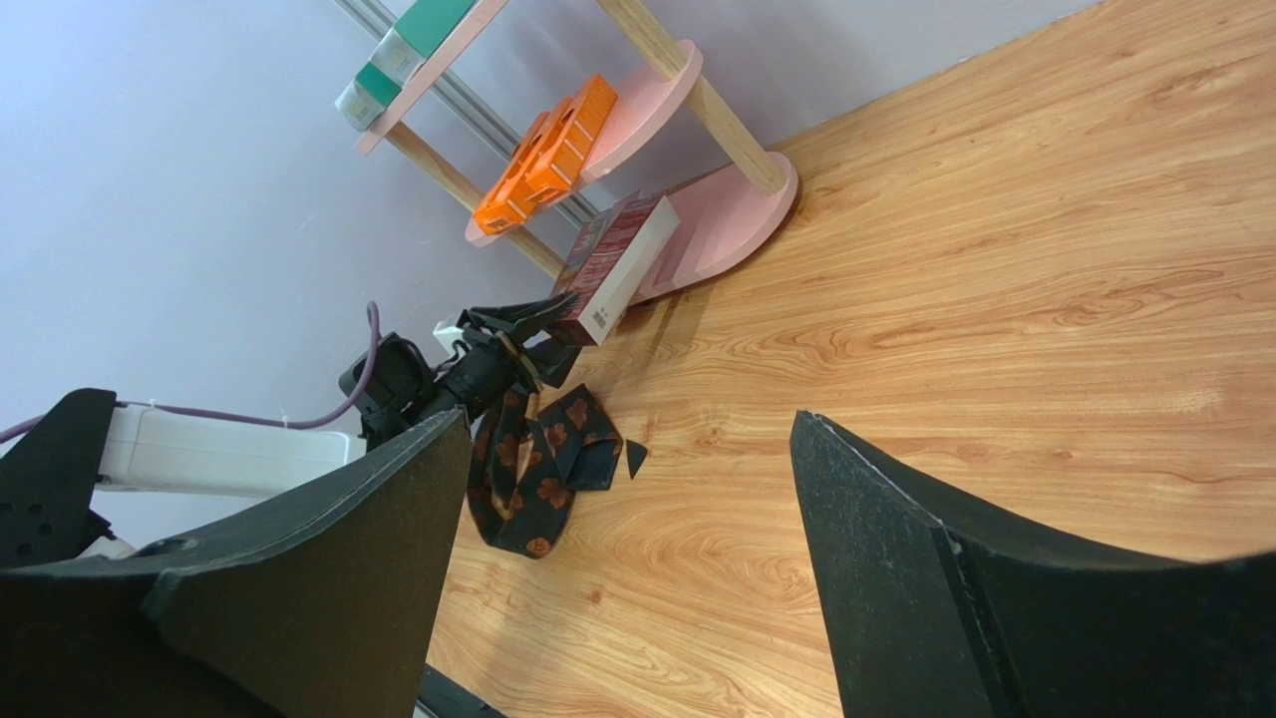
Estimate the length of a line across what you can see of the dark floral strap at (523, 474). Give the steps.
Physical span ≈ 18.8 cm
Edges: (477, 523), (596, 399)
Span in the image = √((596 − 477)² + (523 − 399)²) = 172 px
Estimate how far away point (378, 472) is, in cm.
10.6
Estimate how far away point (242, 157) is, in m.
0.781
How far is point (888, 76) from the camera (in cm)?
68.1
